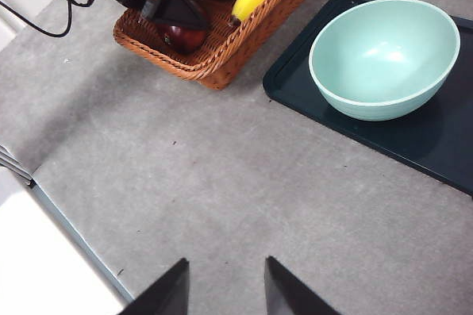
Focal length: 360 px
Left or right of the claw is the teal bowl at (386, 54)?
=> right
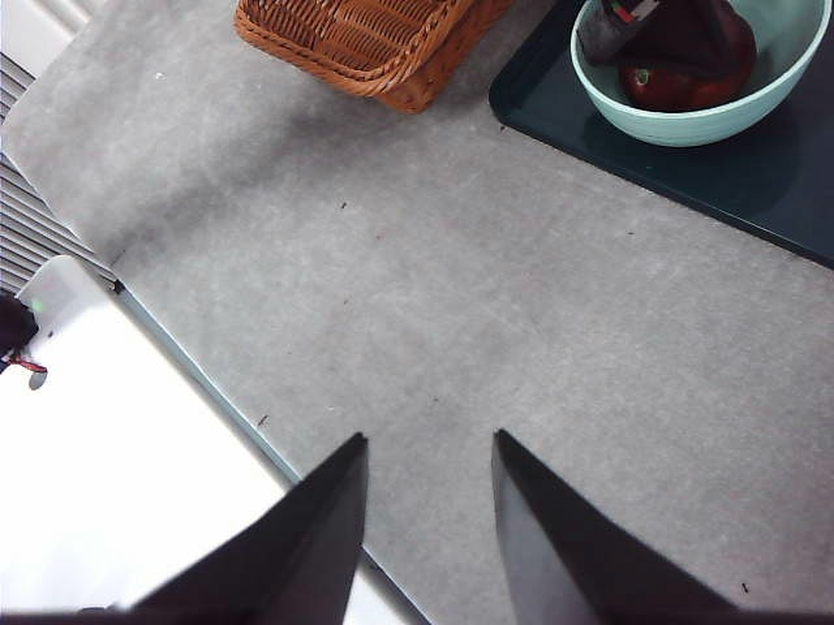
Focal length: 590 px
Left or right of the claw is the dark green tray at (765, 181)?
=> right
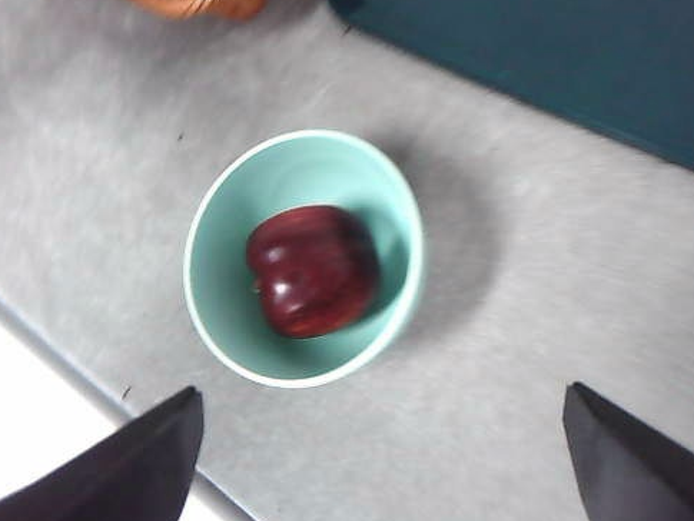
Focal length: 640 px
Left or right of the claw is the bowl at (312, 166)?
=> left
